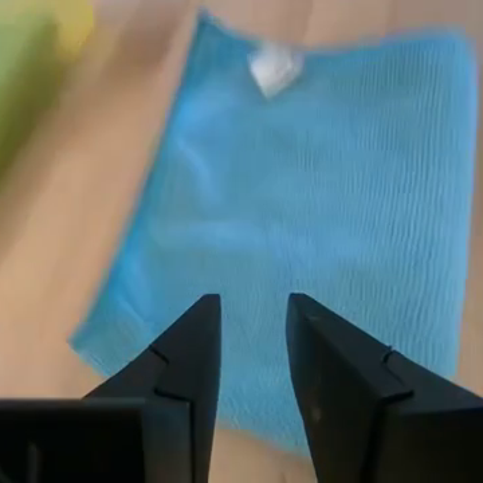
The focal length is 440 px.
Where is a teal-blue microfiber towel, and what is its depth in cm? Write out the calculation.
Location: (307, 193)
Edge pixels: (156, 156), (464, 279)
Apparent size = √((464 - 156)² + (279 - 156)²) = 332 px
Physical size ≈ 16.8 cm
Distance = focal length × physical size / apparent size = 440 × 16.8 / 332 = 22.3 cm
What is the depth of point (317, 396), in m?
0.08
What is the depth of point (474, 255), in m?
0.17
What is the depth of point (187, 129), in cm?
25.5
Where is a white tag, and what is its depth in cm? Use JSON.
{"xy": [275, 62], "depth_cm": 25.3}
